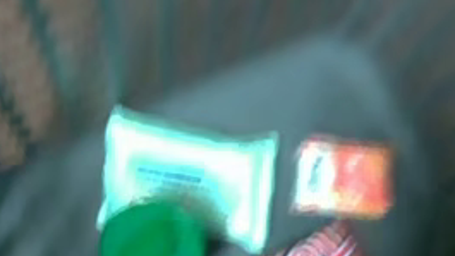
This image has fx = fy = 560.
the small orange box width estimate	78 mm.
